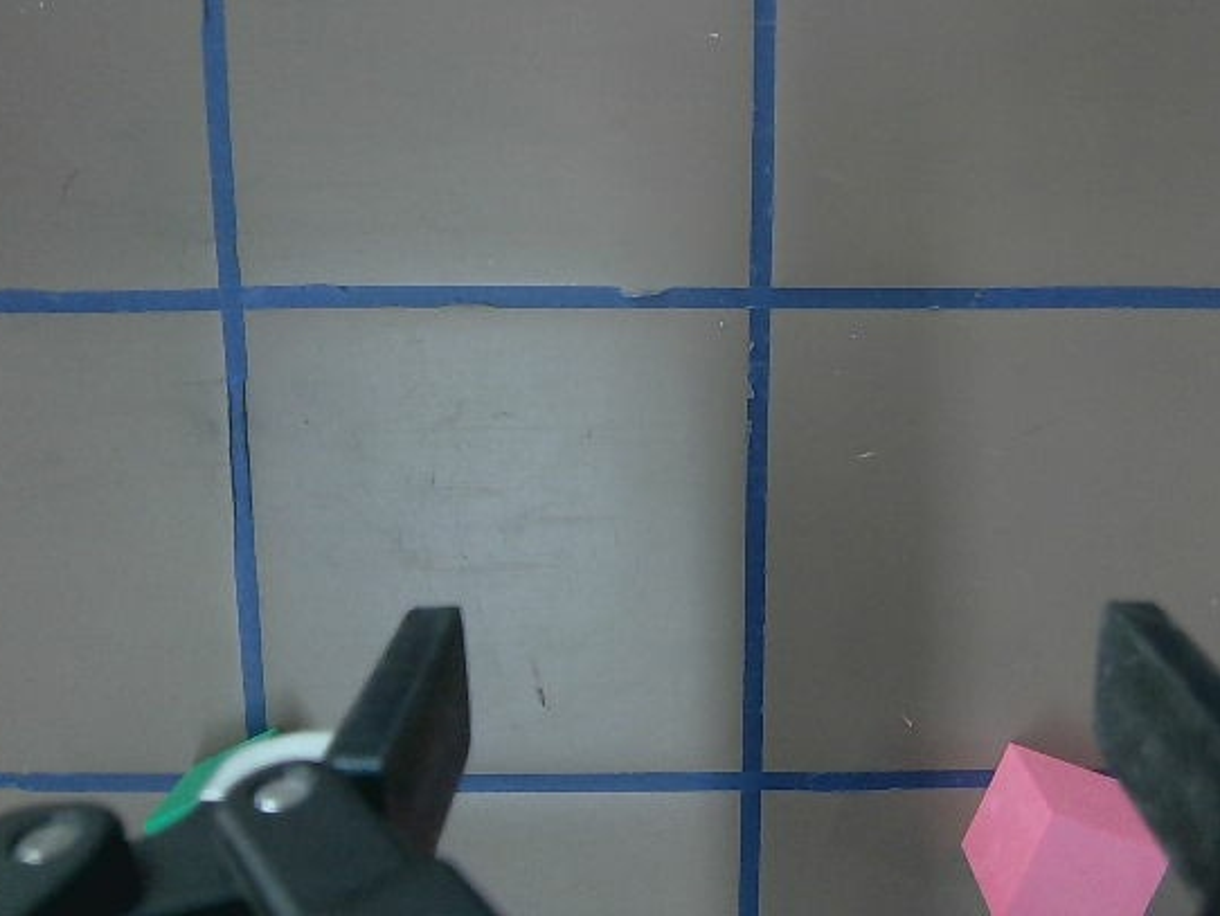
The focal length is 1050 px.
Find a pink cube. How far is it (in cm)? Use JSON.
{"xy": [1059, 838], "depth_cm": 45.2}
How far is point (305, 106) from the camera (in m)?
0.46
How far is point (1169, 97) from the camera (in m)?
0.47
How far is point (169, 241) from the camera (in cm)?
47.2
